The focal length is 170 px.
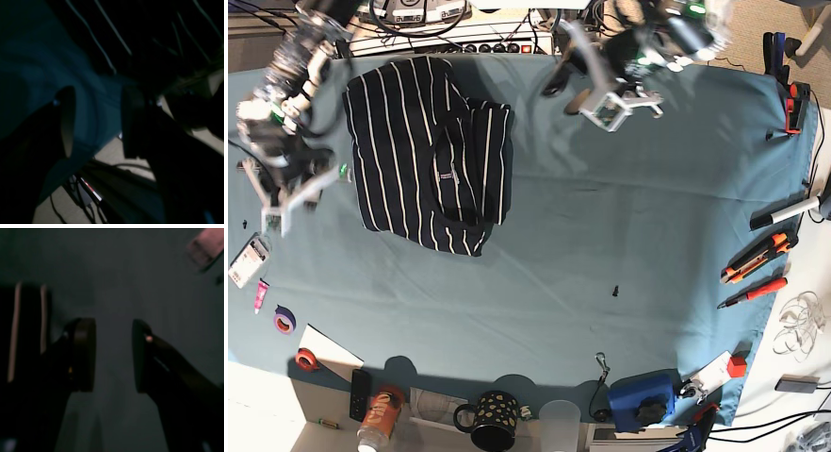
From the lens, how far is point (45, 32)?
0.208 metres

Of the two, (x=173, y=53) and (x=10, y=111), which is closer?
(x=10, y=111)

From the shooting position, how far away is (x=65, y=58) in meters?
0.211

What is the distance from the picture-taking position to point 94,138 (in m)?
0.210

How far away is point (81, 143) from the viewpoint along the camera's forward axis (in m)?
0.204

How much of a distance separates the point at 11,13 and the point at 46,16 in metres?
0.040

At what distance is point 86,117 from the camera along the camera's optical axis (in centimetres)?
21.0

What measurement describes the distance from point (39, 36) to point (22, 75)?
54 mm

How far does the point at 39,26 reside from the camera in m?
0.206

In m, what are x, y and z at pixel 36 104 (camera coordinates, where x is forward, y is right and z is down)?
(0.192, -0.087, -0.008)

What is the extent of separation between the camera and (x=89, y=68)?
0.722 ft

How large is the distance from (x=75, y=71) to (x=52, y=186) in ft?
0.457

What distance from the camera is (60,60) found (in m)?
0.209

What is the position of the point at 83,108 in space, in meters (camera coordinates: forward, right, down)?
(0.210, -0.037, -0.004)

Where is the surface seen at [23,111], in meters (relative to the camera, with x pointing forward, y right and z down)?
(0.187, -0.100, 0.000)

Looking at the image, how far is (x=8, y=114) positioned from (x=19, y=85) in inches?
1.38

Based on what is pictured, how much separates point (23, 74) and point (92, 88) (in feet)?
0.269

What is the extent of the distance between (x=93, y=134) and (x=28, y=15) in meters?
0.168

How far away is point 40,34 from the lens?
205mm
